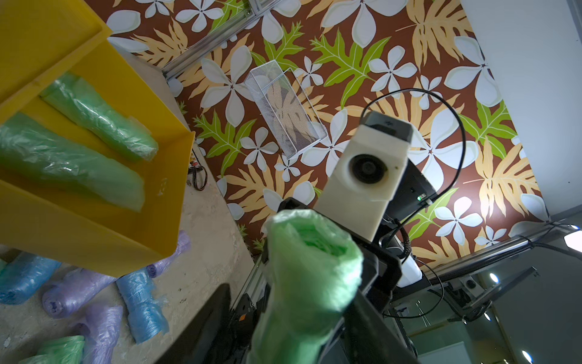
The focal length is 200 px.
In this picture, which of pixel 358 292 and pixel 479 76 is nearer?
pixel 358 292

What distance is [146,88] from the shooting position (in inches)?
9.96

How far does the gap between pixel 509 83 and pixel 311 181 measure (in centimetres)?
67.7

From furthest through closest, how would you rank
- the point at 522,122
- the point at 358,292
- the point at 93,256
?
1. the point at 522,122
2. the point at 93,256
3. the point at 358,292

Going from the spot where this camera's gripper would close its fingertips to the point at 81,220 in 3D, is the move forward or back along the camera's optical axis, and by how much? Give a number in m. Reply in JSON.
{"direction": "forward", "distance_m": 0.039}

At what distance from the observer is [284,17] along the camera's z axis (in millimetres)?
698

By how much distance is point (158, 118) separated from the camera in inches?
11.03

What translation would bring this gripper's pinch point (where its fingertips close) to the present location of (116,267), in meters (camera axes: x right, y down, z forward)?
(-0.151, 0.022, 0.083)

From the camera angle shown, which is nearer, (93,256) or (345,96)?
(93,256)

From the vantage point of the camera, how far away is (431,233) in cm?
70.8

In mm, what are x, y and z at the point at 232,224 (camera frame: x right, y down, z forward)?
(-197, 149, 712)

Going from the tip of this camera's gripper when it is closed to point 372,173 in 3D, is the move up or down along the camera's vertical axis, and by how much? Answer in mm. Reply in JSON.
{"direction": "up", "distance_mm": 53}

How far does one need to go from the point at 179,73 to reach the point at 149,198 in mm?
713

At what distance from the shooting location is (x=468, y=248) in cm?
69.6

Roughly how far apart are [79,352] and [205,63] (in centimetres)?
79.1

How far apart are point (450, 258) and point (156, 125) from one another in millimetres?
921

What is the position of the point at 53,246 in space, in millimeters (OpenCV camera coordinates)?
(-168, 45, 145)

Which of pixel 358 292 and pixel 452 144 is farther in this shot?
pixel 452 144

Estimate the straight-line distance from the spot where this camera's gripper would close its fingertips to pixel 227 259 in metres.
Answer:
0.569

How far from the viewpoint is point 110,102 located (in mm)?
252

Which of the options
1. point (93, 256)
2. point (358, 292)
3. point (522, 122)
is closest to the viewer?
point (358, 292)

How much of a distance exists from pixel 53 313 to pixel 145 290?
99 mm

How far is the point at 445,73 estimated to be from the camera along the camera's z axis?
648 mm

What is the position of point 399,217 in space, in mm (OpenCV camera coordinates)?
(112, 36, 206)

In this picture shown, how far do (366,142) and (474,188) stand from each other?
79.3 cm

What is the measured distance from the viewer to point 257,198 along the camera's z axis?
2.581 ft

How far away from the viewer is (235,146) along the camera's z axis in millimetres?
776
